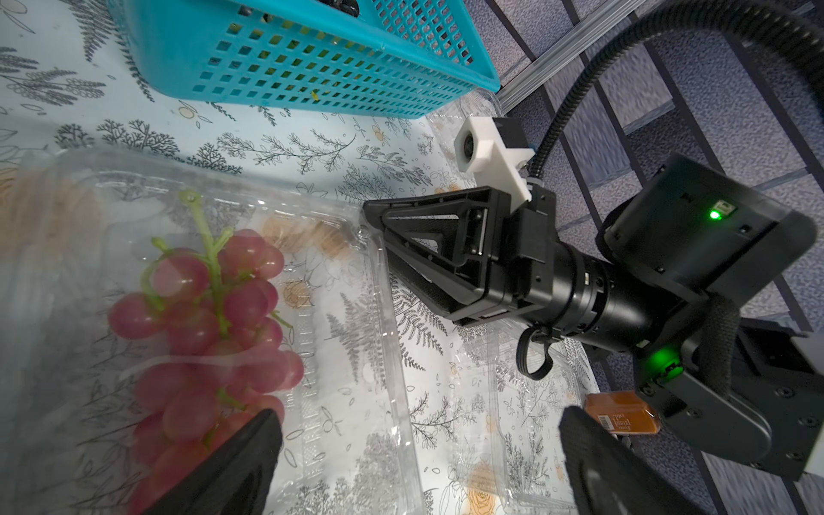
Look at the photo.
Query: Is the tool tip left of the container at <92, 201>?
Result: no
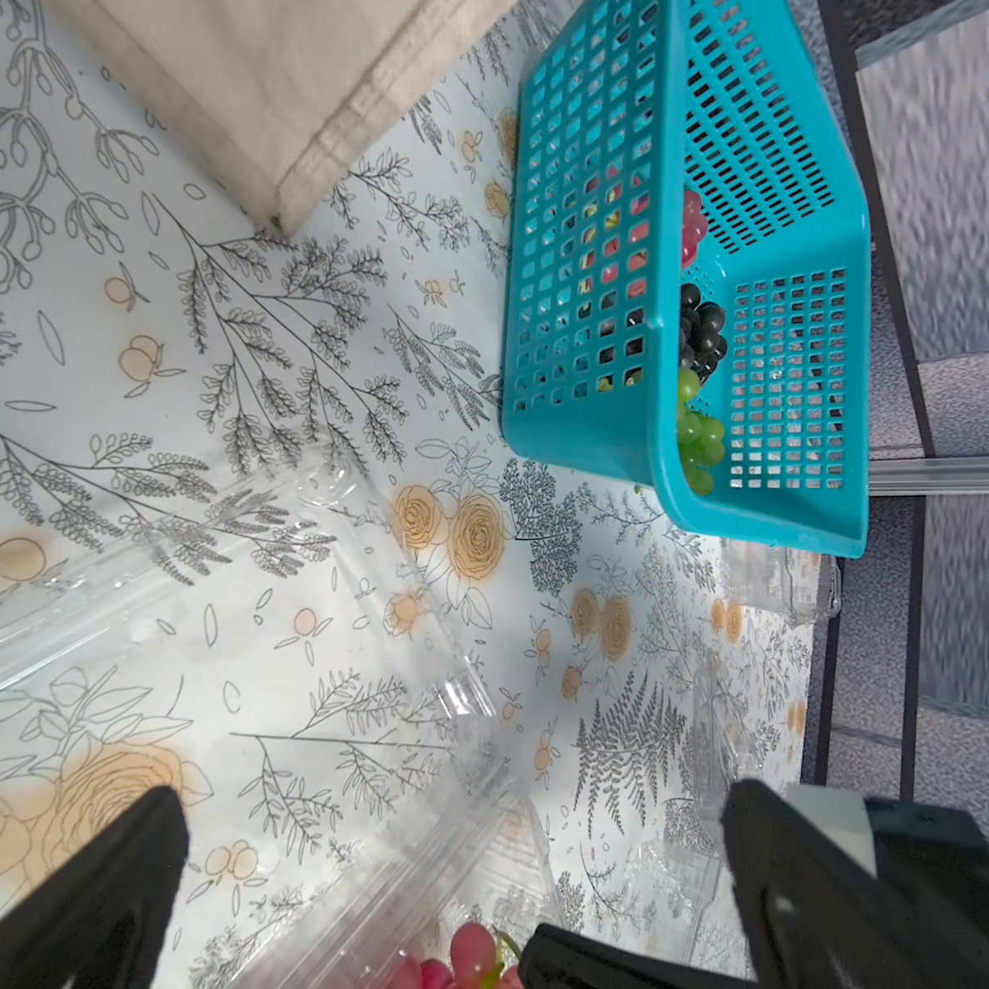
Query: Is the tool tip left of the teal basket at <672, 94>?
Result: yes
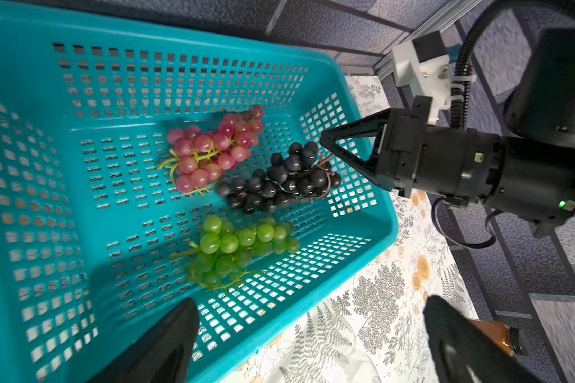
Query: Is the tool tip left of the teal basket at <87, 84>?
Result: no
